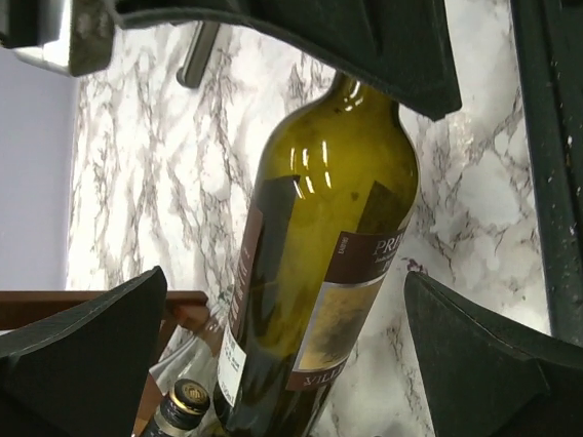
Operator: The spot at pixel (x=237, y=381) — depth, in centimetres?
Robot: 22.4
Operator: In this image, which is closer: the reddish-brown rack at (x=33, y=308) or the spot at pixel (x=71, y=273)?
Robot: reddish-brown rack at (x=33, y=308)
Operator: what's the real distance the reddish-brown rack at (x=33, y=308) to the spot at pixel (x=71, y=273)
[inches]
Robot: 15.5
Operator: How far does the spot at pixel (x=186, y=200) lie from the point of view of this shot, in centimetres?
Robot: 51.6
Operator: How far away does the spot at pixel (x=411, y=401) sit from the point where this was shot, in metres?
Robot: 0.308
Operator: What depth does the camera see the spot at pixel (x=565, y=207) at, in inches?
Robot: 10.4
